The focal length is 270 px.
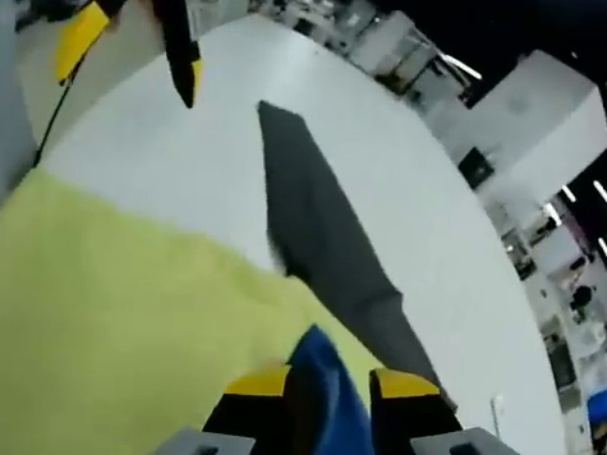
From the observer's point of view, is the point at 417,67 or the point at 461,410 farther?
the point at 417,67

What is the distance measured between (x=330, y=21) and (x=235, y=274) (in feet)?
19.69

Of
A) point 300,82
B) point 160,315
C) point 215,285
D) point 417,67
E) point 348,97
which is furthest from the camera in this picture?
point 417,67

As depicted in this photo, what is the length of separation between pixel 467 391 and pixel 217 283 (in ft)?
1.03

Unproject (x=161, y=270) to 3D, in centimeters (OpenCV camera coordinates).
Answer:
(-9.6, 2.6, 16.3)

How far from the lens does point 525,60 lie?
197.6cm

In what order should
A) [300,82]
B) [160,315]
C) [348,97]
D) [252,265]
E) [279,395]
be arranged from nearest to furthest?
[279,395]
[160,315]
[252,265]
[300,82]
[348,97]

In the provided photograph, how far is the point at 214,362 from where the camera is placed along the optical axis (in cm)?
14.5

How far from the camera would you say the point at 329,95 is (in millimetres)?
634

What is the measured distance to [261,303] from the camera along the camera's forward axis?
7.39 inches

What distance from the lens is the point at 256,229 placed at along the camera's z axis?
236 millimetres

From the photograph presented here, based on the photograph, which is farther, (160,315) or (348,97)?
(348,97)

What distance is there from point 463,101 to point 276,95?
3.37 metres

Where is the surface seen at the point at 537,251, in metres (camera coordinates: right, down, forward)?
(1.951, 0.152, 1.651)

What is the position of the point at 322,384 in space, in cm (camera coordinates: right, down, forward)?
(1.1, 10.9, 16.7)

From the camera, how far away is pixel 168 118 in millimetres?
261

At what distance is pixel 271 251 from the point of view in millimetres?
231

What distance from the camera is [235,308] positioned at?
17.6cm

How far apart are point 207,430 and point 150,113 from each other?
302 mm

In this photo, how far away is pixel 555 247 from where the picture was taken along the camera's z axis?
150.3 cm

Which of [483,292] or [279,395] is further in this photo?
[483,292]

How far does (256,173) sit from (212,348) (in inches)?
7.39

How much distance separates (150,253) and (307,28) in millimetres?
5939
